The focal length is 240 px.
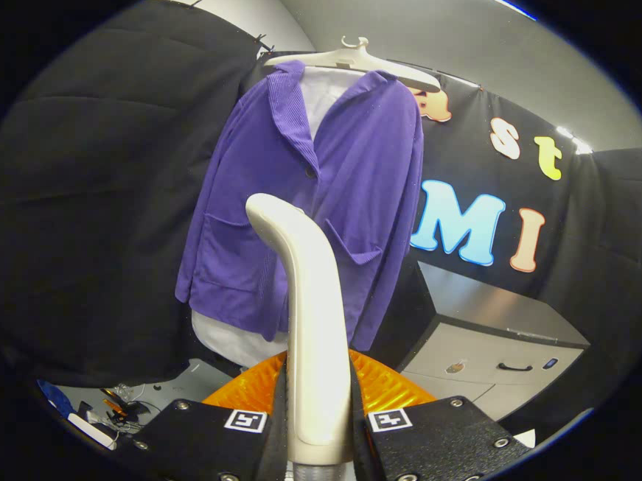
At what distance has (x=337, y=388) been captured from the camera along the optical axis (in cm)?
8.8

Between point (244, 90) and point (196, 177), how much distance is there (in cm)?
60.6

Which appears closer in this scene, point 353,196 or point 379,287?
point 353,196

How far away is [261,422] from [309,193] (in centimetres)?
33.5

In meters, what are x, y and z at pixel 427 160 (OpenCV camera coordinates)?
(0.418, -0.362, 0.838)

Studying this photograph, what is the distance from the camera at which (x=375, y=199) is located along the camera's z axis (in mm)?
369

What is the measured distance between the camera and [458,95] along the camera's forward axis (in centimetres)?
79.6

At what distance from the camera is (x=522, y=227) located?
757 mm

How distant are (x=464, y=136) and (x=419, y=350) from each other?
0.963 m

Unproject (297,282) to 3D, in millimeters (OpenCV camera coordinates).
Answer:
(-14, 28, 138)

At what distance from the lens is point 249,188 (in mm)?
392

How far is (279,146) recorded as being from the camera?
363 mm

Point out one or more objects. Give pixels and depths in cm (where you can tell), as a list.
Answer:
- purple jacket (312, 203): 35.4 cm
- steamer (312, 321): 11.6 cm
- grey cabinet (495, 342): 31.1 cm
- white hanger (354, 59)

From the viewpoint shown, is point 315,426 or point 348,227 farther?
point 348,227

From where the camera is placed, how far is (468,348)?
1.067ft

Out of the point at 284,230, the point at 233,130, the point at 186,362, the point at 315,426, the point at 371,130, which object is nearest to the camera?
the point at 315,426

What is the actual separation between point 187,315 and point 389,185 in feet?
3.690

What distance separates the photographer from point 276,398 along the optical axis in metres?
0.080
